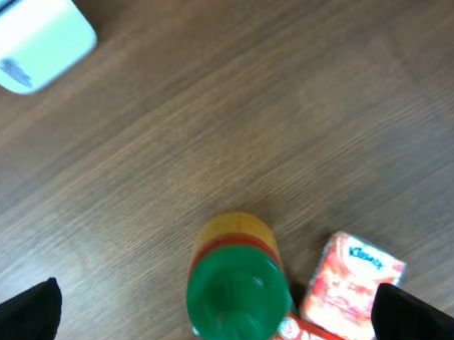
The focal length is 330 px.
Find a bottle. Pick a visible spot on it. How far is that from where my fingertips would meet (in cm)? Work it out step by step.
Where the fingertips would meet: pixel (215, 299), depth ≈ 9.5 cm
Bottle: pixel (238, 295), depth ≈ 12.1 cm
Forward = object depth - fingertip depth = 12.1 - 9.5 = 2.6 cm
Right of the fingertips ≈ 0.8 cm
Down from the fingertips ≈ 0.8 cm
Total distance = √(forward² + right² + down²) = √(2.6² + 0.8² + 0.8²) = 2.8 cm
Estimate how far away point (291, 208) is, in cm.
27.6
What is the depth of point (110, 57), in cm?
29.6
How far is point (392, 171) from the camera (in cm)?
27.4
